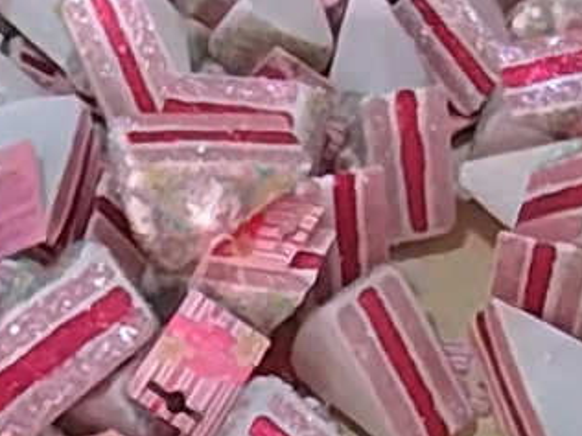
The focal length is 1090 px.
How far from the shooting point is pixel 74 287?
49.8 cm

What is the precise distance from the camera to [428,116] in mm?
617

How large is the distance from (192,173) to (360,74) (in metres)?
0.216

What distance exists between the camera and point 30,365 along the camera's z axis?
484 mm

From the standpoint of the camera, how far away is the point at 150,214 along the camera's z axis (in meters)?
0.524

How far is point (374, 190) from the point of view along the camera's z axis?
587mm

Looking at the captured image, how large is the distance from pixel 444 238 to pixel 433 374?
13.2 cm

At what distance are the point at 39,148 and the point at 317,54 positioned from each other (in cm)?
21.1

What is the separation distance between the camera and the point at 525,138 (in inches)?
25.34

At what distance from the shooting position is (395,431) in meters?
0.528

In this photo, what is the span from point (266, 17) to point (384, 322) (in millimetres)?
238

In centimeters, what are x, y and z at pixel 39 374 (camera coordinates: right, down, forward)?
(-11.2, 7.0, 48.5)

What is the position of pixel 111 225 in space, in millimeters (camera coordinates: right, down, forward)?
(-91, 4, 558)

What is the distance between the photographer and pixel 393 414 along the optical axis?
527mm

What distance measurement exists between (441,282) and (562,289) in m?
0.106

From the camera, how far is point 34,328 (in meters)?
0.489

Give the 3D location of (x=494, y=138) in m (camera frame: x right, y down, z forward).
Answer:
(0.124, -0.048, 0.657)

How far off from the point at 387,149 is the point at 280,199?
0.305ft
